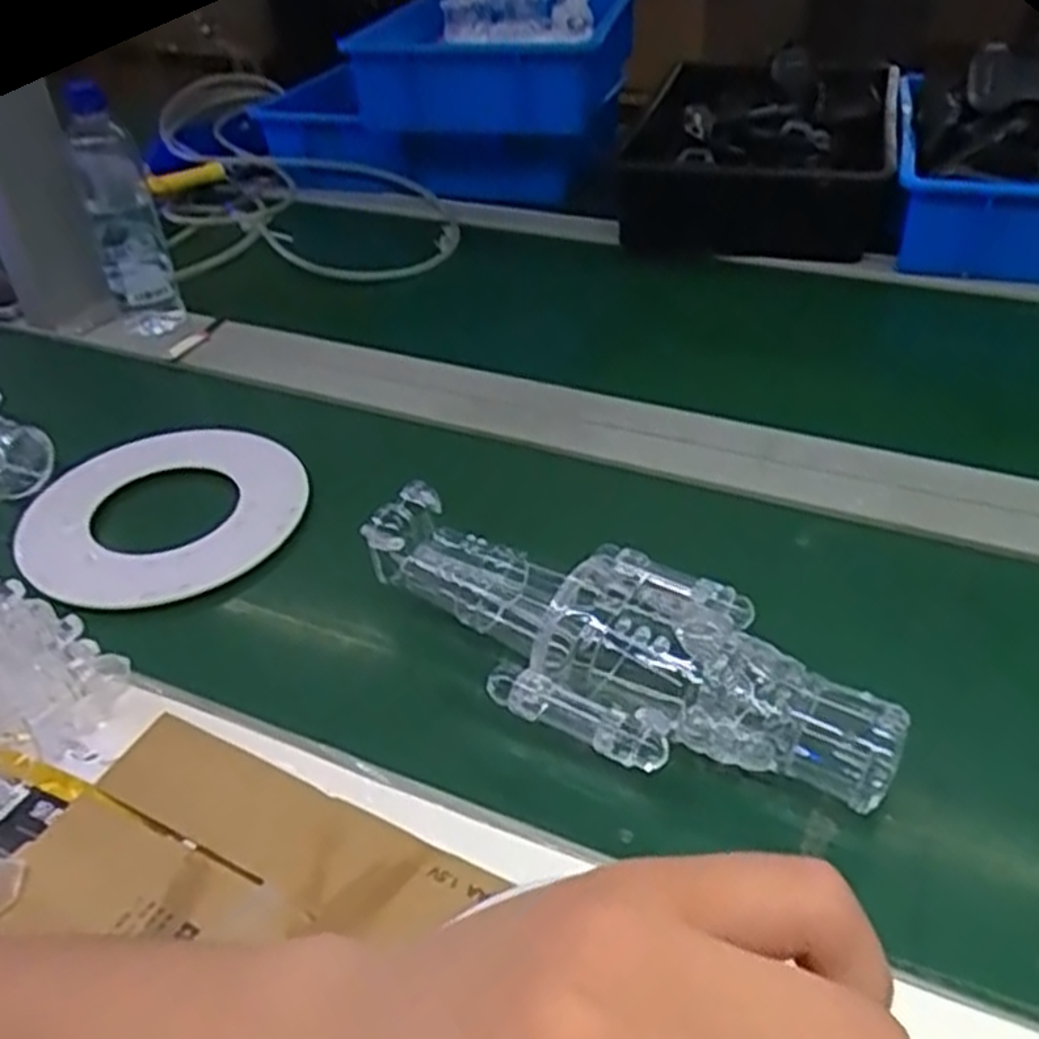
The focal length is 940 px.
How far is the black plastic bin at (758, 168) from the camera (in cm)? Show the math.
Endpoints: (618, 156), (898, 154)
Real size ≈ 31.3 cm
Size in the image = √((898 - 618)² + (156 - 154)²) = 280 px
Depth = focal length × real size / size in the image = 940 × 31.3 / 280 = 105.1 cm
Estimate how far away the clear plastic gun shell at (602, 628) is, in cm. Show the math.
Endpoints: (365, 541), (904, 750)
Real size ≈ 30.7 cm
Size in the image = √((904 - 365)² + (750 - 541)²) = 578 px
Depth = focal length × real size / size in the image = 940 × 30.7 / 578 = 49.9 cm
